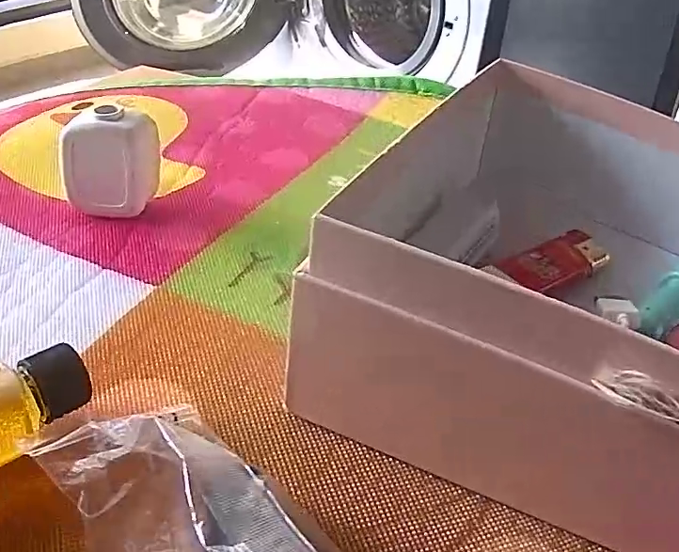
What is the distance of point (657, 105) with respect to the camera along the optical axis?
3.470 ft

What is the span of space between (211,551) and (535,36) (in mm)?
1205

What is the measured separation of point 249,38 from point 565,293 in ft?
4.661

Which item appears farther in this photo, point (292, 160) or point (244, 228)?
point (292, 160)

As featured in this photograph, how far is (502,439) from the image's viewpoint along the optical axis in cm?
18.0

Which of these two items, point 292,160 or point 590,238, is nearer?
point 590,238

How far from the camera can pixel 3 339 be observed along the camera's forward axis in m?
0.224

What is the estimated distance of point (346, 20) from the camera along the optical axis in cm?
157.2

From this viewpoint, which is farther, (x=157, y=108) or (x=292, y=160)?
(x=157, y=108)

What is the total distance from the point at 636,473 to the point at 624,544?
0.090 feet

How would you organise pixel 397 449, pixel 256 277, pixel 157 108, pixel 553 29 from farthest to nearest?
pixel 553 29 > pixel 157 108 > pixel 256 277 > pixel 397 449

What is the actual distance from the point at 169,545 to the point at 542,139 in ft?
0.863

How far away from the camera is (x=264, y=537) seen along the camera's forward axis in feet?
0.461

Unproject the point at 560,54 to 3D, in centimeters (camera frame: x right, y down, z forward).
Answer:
(38.4, -39.8, 115.0)

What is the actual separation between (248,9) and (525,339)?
1.512 metres

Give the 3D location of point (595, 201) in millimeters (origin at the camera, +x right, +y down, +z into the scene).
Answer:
(126, -40, 331)

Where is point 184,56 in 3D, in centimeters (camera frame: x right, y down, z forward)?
(-34.6, -51.7, 155.1)

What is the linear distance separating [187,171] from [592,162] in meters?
0.196

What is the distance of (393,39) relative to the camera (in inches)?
59.42

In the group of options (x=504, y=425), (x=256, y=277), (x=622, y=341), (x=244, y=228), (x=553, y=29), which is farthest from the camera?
(x=553, y=29)

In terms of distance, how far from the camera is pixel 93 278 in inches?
10.17

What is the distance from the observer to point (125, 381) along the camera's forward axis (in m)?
0.215

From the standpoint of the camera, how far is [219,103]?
40.5 cm
